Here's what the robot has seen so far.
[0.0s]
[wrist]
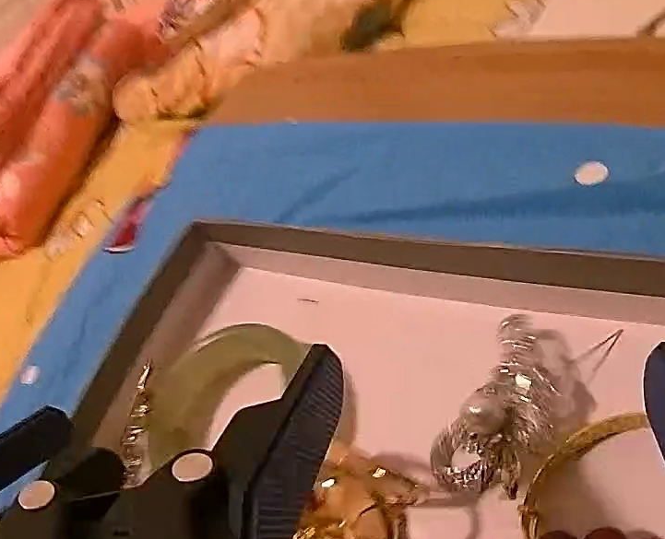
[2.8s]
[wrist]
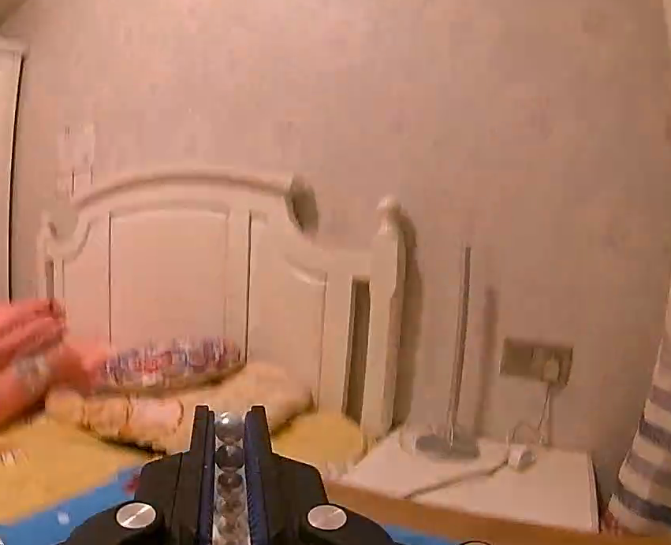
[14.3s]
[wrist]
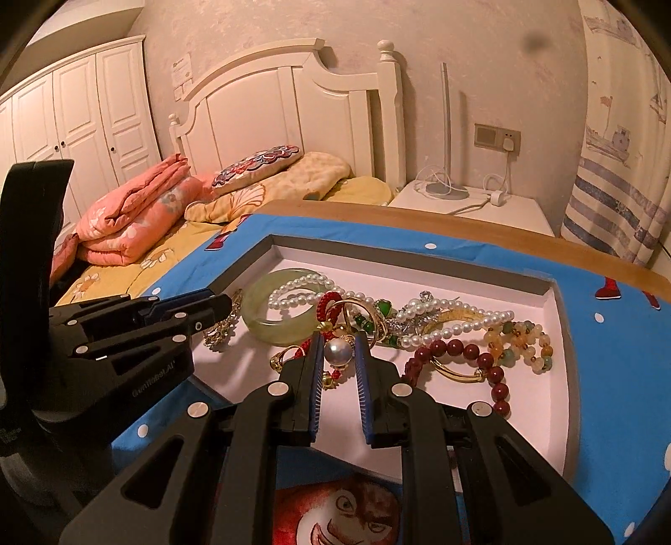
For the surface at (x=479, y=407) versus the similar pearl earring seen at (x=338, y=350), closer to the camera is the surface at (x=479, y=407).
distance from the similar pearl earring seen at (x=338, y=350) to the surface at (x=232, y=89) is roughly 141.3 centimeters
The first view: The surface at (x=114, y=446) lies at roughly 23.8 centimeters from the camera.
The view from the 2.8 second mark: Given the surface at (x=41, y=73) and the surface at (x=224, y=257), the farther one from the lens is the surface at (x=41, y=73).
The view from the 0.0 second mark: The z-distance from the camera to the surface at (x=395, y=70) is 32.6 centimeters.
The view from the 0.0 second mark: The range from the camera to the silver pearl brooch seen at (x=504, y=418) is 15.2 centimeters.
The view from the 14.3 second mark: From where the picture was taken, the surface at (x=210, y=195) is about 106.1 centimeters away.
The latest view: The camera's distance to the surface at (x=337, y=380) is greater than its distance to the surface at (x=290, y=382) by 7.9 centimeters.
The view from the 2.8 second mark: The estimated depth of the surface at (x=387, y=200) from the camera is 118.1 centimeters.
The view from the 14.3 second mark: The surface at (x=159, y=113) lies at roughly 136.8 centimeters from the camera.
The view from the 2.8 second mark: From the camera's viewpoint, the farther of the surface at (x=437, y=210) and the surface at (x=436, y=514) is the surface at (x=437, y=210).
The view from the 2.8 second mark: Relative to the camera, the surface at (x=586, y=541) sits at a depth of 43.4 centimeters.
